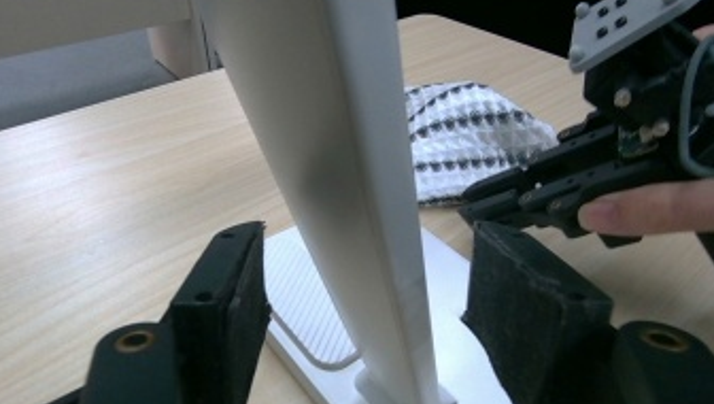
[request] From this vantage point, how far off is the surface at column 436, row 279, in cm? Digits only.
[reply] 26.0
[request] is the surface at column 681, row 394 behind the surface at column 96, row 285 depth-wise
(Y/N)
[reply] N
[request] Give me the difference in range between the surface at column 615, row 149 and the surface at column 708, row 43, the first being farther. Measure in cm. Digits only.
[reply] 6.7
[request] I'm wondering how far the surface at column 96, row 285 is from the surface at column 702, row 249. Measure in cm. Digits only.
[reply] 38.4
